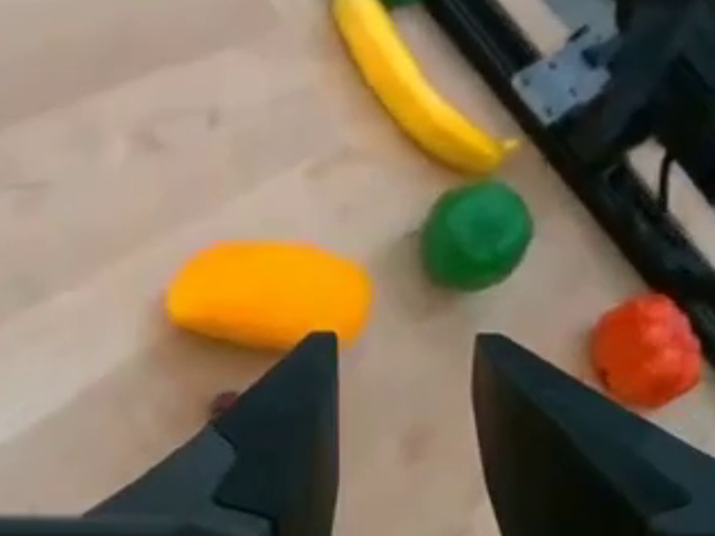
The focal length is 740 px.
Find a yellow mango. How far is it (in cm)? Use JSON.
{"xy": [256, 292], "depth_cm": 36.2}
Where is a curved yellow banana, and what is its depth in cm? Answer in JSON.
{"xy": [437, 127], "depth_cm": 52.9}
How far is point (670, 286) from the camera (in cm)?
60.5
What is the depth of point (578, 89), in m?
0.653
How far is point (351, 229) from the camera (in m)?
0.476
